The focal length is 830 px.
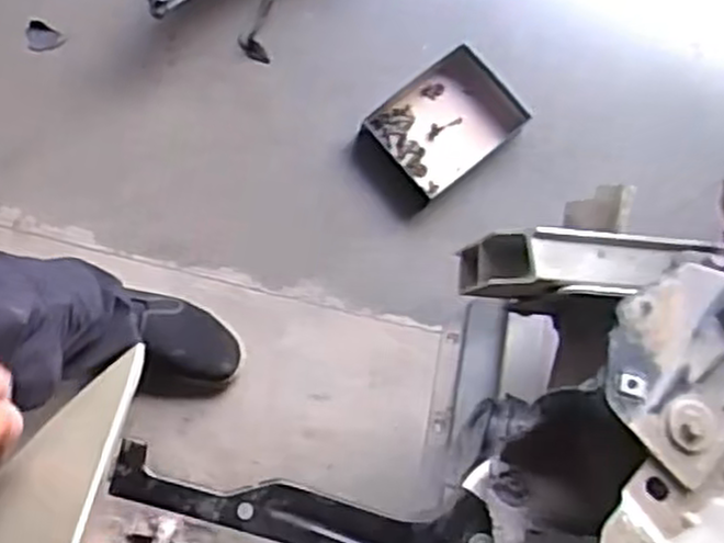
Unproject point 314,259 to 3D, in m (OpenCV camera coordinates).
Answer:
(-0.076, -0.019, 1.320)

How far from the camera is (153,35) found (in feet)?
4.316

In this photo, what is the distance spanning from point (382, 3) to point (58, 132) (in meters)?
0.591

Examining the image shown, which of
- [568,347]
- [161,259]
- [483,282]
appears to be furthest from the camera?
[161,259]

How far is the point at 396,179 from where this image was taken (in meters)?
1.374

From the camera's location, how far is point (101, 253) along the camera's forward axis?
1.266m

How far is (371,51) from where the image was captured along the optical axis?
1405mm

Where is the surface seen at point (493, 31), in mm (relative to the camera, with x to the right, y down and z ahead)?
(228, -421, 1479)

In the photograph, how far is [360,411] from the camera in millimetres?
1282

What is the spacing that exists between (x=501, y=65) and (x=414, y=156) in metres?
0.246

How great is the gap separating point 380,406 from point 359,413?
0.034 meters

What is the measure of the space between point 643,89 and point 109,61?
892 millimetres

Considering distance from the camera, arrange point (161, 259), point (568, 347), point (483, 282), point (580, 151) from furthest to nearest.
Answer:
1. point (580, 151)
2. point (161, 259)
3. point (568, 347)
4. point (483, 282)

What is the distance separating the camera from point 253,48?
53.89 inches

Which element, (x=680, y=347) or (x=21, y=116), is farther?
(x=21, y=116)

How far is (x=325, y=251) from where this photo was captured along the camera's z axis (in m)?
1.333

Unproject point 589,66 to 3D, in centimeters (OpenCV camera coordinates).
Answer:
(39.0, -35.4, 147.0)

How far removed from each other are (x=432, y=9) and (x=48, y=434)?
1.159 metres

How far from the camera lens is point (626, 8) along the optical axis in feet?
5.601

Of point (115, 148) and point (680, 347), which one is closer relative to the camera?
point (680, 347)

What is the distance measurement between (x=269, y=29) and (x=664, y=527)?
113.5 cm

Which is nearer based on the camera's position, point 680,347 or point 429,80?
point 680,347

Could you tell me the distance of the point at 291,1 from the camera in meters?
1.379
